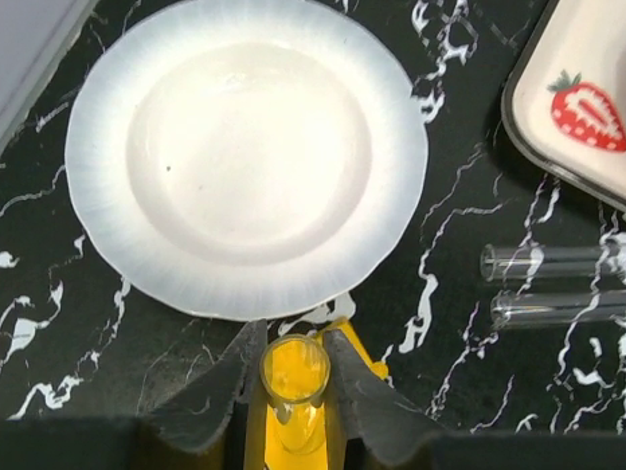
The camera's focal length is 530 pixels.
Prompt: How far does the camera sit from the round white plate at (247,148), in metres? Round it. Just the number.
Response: 0.34

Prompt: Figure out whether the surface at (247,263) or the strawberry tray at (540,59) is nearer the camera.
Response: surface at (247,263)

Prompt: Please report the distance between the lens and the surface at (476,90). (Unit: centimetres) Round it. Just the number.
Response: 37

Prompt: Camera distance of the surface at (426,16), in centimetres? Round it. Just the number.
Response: 39

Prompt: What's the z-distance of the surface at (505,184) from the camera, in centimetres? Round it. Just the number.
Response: 35

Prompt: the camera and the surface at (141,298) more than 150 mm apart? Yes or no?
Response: yes

